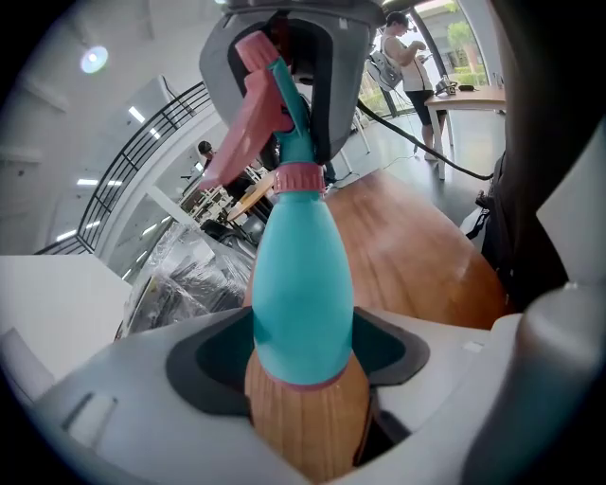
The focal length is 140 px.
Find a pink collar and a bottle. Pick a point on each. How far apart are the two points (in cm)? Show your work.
Pink collar: at (300, 178), depth ≈ 6.5 cm
Bottle: at (300, 303), depth ≈ 6.3 cm
Difference in the image plane ≈ 5.9 cm
Depth difference = 6.5 − 6.3 = 0.2 cm
Straight-line distance = √(difference in the image plane² + depth difference²) = √(5.9² + 0.2²) = 5.9 cm
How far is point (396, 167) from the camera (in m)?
1.58
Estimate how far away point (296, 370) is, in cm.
6.5
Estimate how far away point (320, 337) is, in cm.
6.3
